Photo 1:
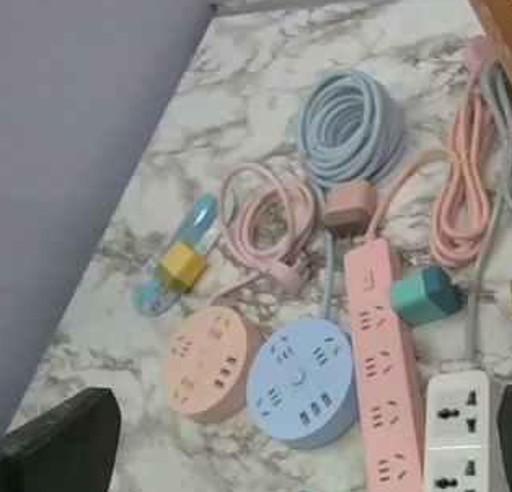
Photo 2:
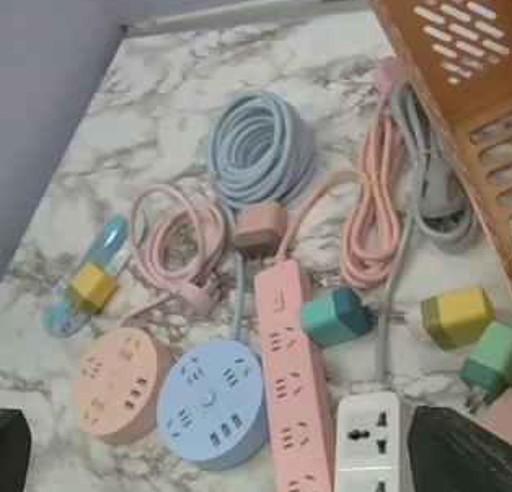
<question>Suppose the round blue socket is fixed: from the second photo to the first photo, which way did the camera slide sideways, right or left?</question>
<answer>left</answer>
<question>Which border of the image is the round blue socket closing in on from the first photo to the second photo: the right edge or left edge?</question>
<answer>left edge</answer>
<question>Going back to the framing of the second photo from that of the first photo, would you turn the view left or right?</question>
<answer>right</answer>
